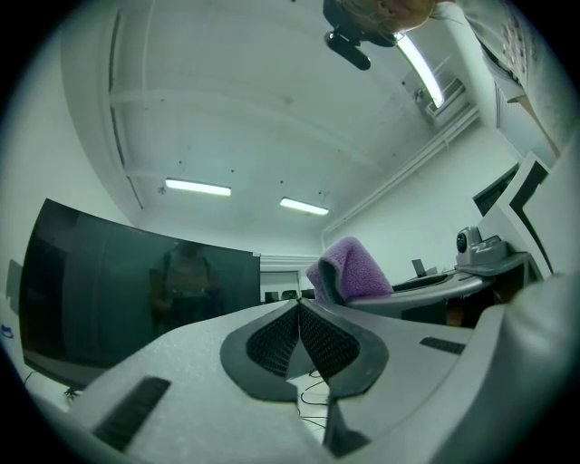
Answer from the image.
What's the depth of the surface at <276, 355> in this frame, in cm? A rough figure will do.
7 centimetres or so.
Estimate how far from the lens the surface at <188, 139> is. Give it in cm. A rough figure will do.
The depth is 178 centimetres.
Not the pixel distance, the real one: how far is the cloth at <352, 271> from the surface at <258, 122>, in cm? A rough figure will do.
Looks like 260 centimetres.
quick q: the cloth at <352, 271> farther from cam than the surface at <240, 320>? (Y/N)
Y
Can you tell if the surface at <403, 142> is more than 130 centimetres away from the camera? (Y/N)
Y
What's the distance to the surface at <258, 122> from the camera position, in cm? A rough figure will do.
Estimated at 185 centimetres.
